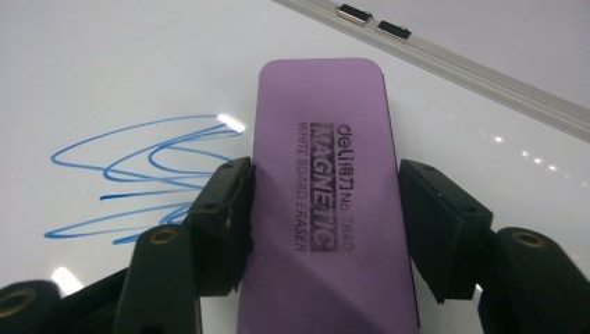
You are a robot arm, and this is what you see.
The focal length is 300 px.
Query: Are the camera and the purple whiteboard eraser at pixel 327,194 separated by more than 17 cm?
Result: no
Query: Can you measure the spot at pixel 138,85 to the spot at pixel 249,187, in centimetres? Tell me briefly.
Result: Close to 11.1 cm.
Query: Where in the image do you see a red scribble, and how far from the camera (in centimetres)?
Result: I can't spot any red scribble.
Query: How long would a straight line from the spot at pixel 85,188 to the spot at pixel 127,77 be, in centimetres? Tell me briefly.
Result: 6.4 cm or so.
